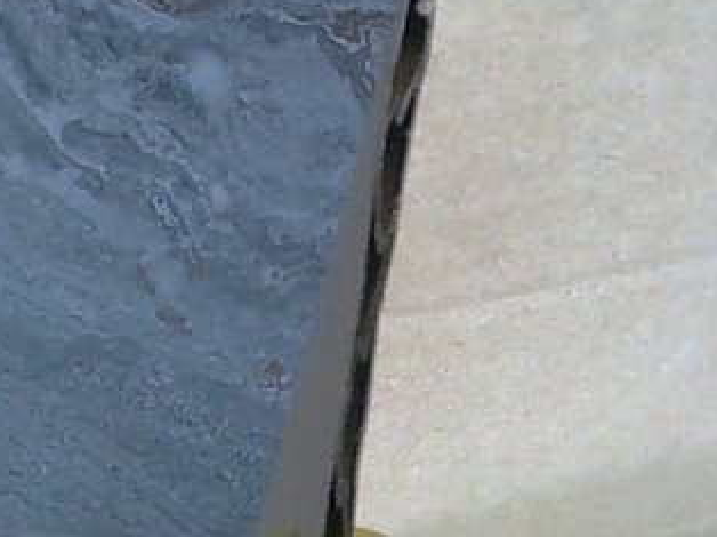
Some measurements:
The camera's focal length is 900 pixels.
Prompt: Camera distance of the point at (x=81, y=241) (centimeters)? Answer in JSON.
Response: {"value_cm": 26.2}

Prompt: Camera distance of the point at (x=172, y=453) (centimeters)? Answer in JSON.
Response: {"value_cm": 24.2}

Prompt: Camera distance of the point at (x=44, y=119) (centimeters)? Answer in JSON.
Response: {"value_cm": 27.7}

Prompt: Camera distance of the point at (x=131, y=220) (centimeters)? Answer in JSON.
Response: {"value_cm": 27.0}

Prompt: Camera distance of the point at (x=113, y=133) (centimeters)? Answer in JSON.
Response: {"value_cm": 28.2}

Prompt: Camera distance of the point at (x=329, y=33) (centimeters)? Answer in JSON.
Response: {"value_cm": 32.9}

